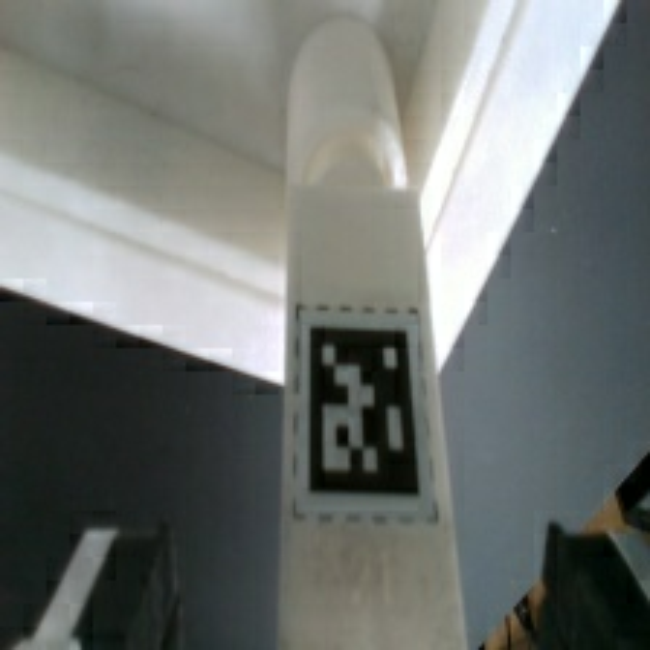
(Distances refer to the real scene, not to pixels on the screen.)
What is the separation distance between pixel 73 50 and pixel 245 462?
128 millimetres

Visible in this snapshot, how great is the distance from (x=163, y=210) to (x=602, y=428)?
0.210 m

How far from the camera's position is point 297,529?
0.262 feet

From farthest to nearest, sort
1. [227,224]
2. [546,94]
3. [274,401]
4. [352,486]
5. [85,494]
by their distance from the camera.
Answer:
[85,494] > [274,401] > [227,224] > [546,94] > [352,486]

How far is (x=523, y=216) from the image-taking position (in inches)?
6.64

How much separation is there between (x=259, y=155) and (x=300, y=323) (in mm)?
66

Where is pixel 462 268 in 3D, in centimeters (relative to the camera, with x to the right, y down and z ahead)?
(4.0, -0.9, 13.7)

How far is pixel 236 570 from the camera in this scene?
26.8cm

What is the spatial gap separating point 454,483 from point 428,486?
16.6 centimetres

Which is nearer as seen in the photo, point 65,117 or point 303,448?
point 303,448

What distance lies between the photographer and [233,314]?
14.2cm

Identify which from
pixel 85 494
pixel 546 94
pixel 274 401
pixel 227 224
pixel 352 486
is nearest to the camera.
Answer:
pixel 352 486

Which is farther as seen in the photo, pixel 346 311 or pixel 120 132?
pixel 120 132

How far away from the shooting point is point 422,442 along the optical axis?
86 mm

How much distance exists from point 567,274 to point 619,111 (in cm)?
4.1

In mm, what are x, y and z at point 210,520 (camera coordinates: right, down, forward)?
(-64, 60, 245)

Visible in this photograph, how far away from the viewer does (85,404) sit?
0.202m

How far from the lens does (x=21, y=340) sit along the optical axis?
0.185 meters

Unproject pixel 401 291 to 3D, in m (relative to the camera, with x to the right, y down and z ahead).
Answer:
(0.015, -0.003, 0.097)

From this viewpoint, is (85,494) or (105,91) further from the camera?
(85,494)

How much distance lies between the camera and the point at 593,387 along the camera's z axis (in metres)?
0.212

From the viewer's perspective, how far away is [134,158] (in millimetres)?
131

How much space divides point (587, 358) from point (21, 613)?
325 mm
